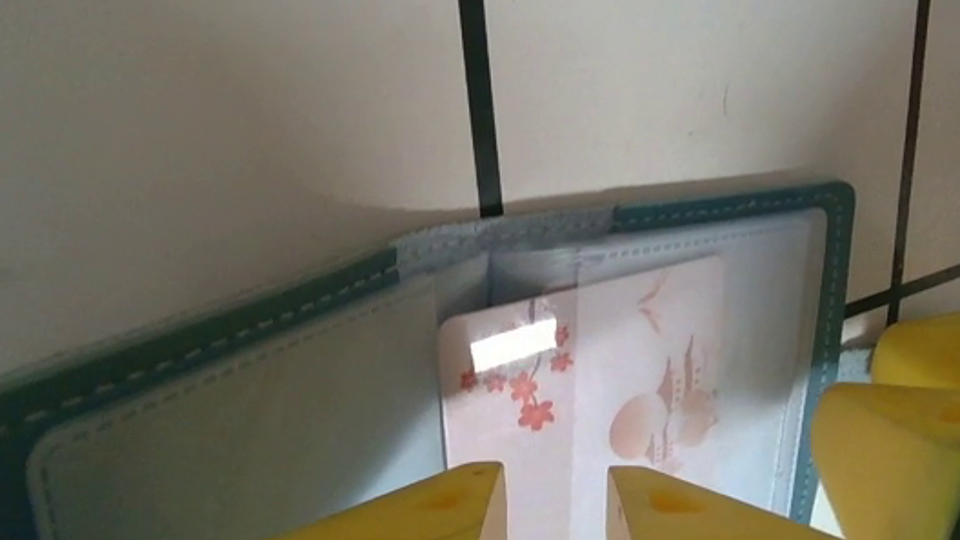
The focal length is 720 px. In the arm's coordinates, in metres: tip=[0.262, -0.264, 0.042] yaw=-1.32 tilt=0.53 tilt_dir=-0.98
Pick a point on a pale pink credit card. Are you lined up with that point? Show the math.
Pale pink credit card: at (604, 379)
Going straight down, the gripper lands at: (473, 406)
Error right in the picture ~ 0.025 m
Error up in the picture ~ -0.002 m
Picture right, in the arm's axes = (cos(yaw), sin(yaw)) = (cos(-1.32), sin(-1.32)) = (0.248, -0.969)
Picture up, in the arm's axes = (-sin(yaw), cos(yaw)) = (0.969, 0.248)
Move = error right * picture right + error up * picture up = 0.025 * (0.248, -0.969) + (-0.002) * (0.969, 0.248) = (0.004, -0.025) m
Target = tip + move = (0.262, -0.264) + (0.004, -0.025) = (0.266, -0.289) m
Length of the move = sqrt(0.004**2 + (-0.025)**2) = 0.025 m
Lined up (within 0.02 m)? 0.025 >= 0.02, so no
